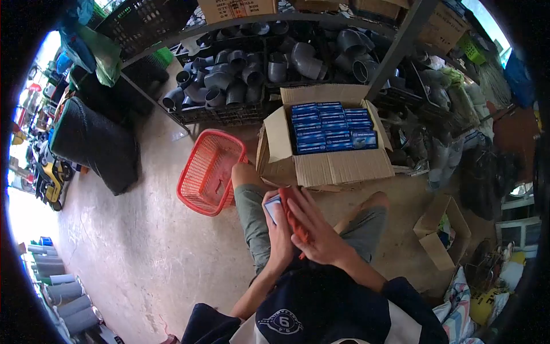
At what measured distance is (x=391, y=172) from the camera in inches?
19.35

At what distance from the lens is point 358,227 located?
63.8 cm

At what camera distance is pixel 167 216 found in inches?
42.45

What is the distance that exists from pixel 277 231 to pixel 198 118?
3.356ft

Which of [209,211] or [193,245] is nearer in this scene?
[209,211]

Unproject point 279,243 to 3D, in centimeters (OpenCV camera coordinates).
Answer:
(0.3, 13.1, 32.1)

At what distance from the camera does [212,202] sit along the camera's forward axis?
1081mm

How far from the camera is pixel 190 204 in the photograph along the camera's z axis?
859mm

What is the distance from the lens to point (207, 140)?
1.00m

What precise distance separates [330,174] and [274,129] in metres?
0.28

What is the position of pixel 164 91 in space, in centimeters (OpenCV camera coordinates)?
(-111.7, -82.6, 131.6)

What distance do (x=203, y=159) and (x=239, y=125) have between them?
31.4 centimetres

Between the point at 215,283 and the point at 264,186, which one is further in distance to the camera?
the point at 215,283

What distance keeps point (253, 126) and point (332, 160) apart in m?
0.66

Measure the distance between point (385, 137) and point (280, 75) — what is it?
0.59m

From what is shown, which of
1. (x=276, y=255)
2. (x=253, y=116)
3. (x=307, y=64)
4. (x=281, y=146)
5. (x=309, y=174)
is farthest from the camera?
(x=253, y=116)

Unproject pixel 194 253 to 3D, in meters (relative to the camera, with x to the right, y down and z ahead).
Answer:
(-0.569, 0.529, 1.005)

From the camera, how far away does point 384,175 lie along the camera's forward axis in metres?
0.49

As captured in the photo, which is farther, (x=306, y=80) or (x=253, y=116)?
(x=253, y=116)

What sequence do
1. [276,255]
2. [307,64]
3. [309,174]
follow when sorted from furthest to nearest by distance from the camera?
1. [307,64]
2. [309,174]
3. [276,255]

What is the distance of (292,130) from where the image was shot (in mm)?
631

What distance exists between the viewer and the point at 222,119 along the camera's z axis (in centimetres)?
97.4

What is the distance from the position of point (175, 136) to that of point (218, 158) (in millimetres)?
477
